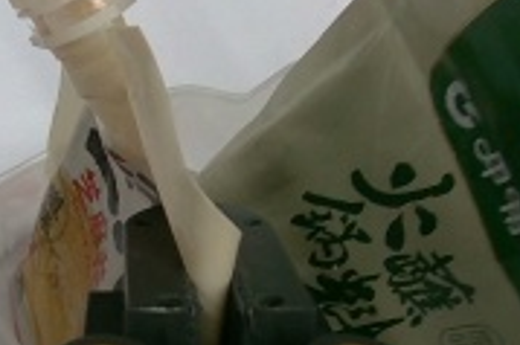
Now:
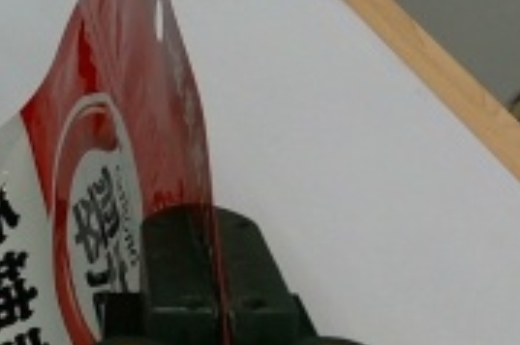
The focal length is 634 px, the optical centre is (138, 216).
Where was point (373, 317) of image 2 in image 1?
out of view
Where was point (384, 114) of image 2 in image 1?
out of view
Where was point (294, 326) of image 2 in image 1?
on the gripper
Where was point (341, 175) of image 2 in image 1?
out of view
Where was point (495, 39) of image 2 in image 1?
out of view
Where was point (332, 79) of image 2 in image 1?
out of view
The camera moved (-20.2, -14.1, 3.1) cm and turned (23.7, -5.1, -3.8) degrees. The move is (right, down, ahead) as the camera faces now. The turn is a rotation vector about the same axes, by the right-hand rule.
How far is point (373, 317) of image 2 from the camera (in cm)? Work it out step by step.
Same point in image 1: out of view, so can't triangulate
Estimated depth ≈ 31.5 cm
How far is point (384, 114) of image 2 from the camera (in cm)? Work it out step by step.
Same point in image 1: out of view, so can't triangulate
Estimated depth ≈ 41.7 cm
